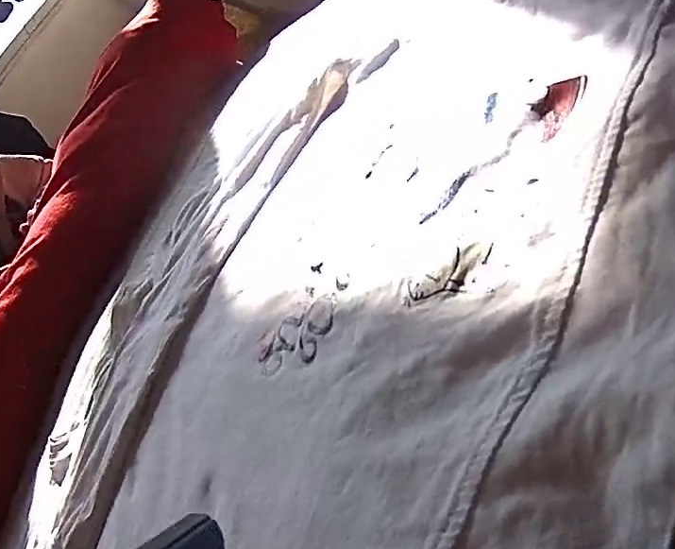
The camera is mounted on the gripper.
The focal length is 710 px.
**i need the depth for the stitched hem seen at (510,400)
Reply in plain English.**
Looking through the camera, the stitched hem seen at (510,400) is about 0.178 m away.

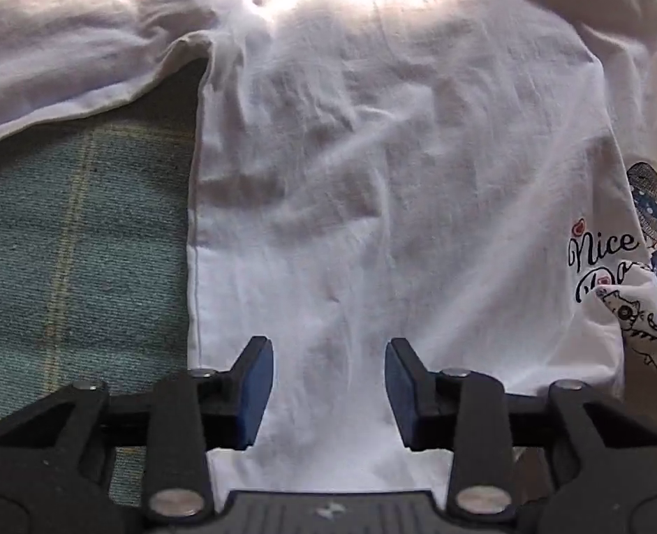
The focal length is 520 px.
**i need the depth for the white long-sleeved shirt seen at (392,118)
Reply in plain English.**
Looking through the camera, the white long-sleeved shirt seen at (392,118) is about 0.275 m away.

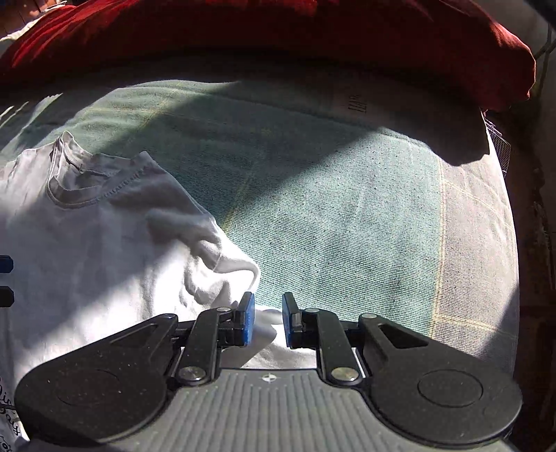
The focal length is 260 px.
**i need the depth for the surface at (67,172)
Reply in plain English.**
Looking through the camera, the surface at (67,172) is about 0.236 m away.

